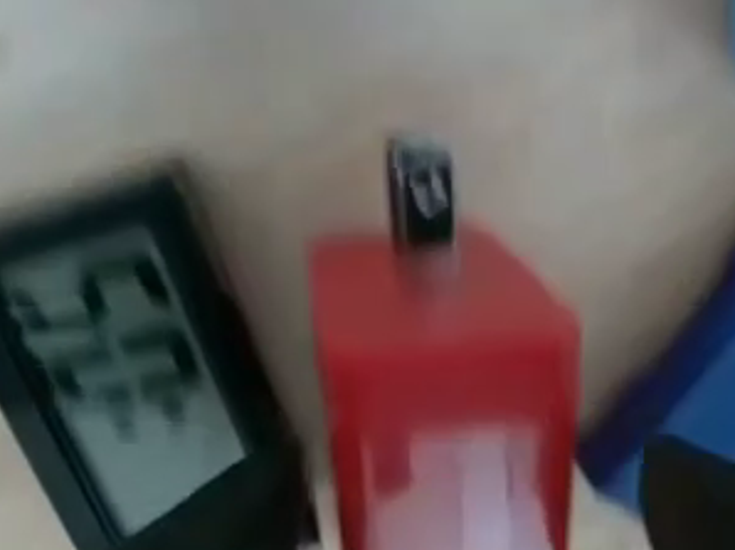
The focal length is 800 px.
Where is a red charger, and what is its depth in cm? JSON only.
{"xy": [445, 329], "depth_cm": 8.5}
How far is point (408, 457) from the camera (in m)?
0.085
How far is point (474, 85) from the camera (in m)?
0.116
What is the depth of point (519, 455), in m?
0.087
